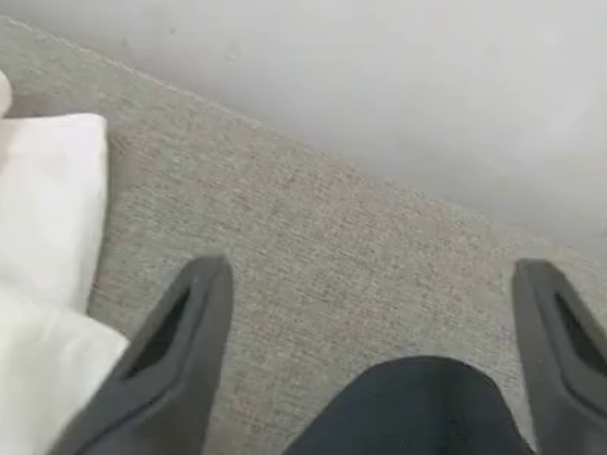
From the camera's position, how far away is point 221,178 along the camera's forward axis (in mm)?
297

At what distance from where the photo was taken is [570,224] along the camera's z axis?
399 mm

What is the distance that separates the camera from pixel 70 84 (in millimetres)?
312

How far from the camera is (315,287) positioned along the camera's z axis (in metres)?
0.275

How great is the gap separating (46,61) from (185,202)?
94mm

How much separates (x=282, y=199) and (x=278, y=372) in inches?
3.03

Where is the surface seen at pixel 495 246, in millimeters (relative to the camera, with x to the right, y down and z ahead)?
(83, 9, 314)

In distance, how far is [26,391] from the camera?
8.19 inches

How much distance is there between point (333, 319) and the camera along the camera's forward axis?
26.8cm

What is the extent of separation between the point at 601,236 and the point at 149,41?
27.1cm

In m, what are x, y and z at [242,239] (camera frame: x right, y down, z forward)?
(-0.023, 0.004, 0.281)

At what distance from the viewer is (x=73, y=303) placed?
24.0 centimetres

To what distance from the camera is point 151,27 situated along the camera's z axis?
39.7 cm

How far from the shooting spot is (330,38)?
35.8 centimetres

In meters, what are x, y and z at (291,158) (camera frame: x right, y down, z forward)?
(-0.006, -0.029, 0.313)
